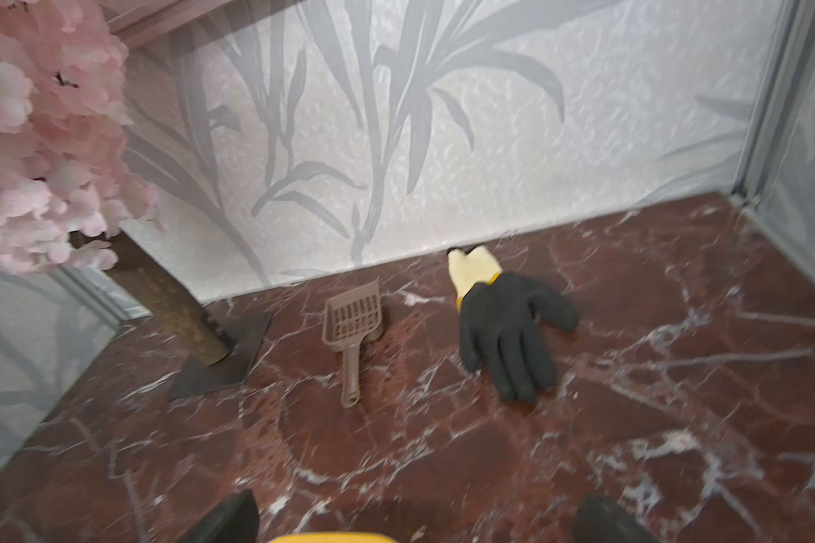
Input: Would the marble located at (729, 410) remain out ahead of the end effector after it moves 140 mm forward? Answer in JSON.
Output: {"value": true}
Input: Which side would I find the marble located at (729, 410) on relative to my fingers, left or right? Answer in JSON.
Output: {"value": "right"}
